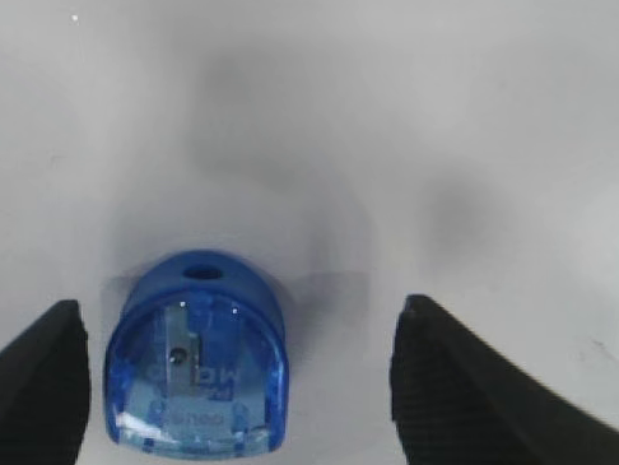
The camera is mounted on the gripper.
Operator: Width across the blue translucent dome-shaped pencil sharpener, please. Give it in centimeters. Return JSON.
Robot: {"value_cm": 3.4}
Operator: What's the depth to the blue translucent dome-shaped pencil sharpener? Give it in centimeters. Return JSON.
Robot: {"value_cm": 12.0}
